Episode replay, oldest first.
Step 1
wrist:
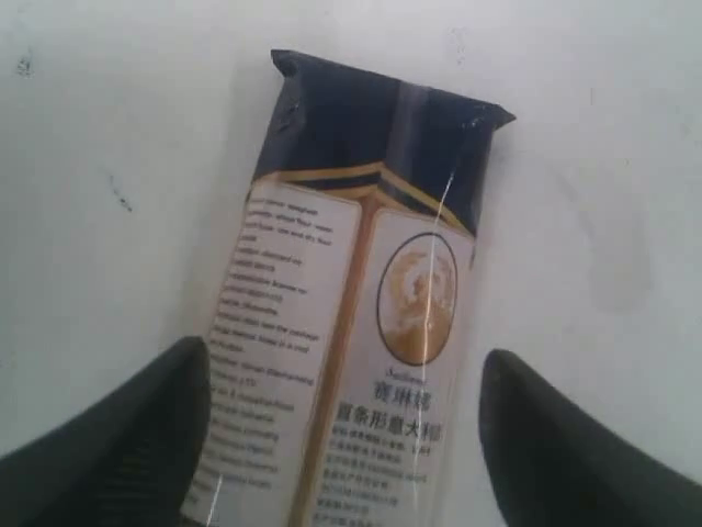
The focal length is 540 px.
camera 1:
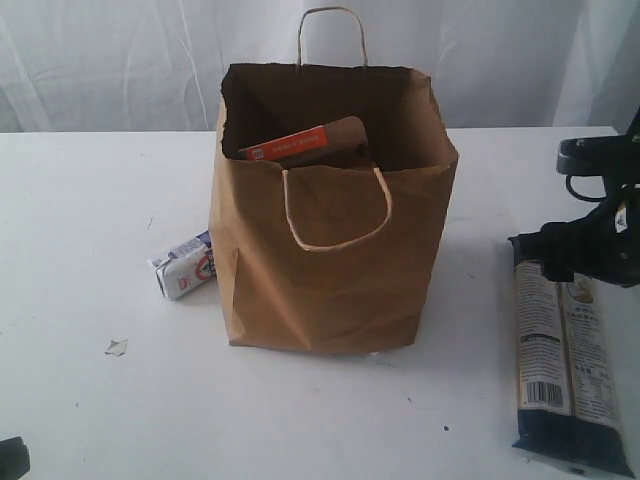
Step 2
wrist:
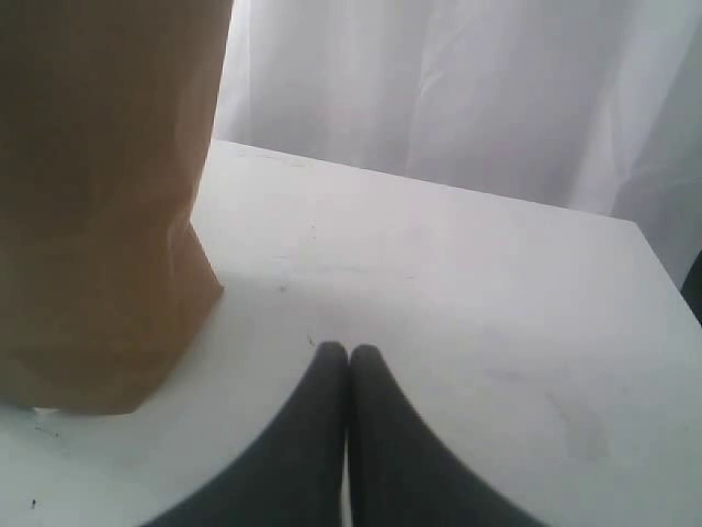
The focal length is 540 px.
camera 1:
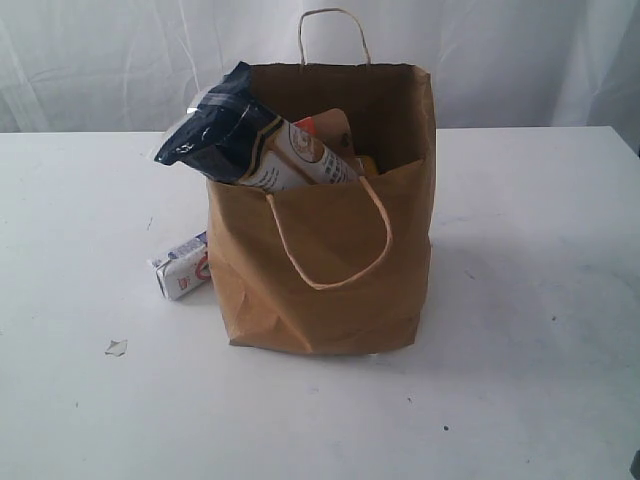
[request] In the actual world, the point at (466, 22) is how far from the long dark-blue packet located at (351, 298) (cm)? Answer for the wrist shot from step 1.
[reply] Around 14.2 centimeters
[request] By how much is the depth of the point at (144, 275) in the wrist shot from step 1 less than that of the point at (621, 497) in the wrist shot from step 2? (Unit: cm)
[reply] 12.0 centimeters
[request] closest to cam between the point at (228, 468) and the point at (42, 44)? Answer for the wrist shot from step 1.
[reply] The point at (228, 468)
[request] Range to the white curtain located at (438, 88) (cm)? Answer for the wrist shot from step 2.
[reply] Around 75.2 centimeters
